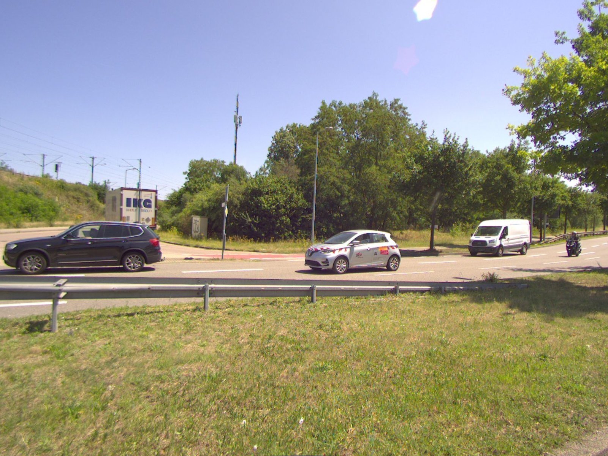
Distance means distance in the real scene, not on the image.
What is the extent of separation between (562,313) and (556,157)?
18.8 feet

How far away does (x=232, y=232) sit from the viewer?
1250 inches

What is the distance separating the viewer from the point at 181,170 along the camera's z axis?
163ft

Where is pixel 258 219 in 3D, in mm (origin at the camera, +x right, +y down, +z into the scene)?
(-3721, -703, 31108)

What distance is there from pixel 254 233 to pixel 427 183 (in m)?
14.4

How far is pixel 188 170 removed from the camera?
4951cm

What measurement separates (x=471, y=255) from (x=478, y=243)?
11.2ft

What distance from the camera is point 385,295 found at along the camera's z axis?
25.1ft

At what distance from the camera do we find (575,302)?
24.5 ft

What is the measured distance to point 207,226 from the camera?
4025 cm

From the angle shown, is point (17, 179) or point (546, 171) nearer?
point (546, 171)

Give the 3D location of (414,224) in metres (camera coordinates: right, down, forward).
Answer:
(13.56, -0.45, 45.62)

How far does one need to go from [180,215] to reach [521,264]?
33.2 m

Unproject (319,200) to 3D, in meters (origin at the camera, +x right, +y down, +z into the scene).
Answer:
(1.40, -2.45, 34.34)

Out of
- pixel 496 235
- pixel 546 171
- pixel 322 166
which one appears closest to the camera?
pixel 546 171

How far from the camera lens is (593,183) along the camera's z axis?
10.6 meters

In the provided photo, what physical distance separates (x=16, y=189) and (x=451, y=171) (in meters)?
47.3

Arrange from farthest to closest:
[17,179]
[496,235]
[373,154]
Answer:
[17,179] > [373,154] > [496,235]

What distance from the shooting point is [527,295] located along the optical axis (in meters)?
8.16

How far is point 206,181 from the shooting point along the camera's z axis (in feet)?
150

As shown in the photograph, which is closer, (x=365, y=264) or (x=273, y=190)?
(x=365, y=264)

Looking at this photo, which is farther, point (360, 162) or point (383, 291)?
point (360, 162)

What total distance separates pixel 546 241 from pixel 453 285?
1449 inches
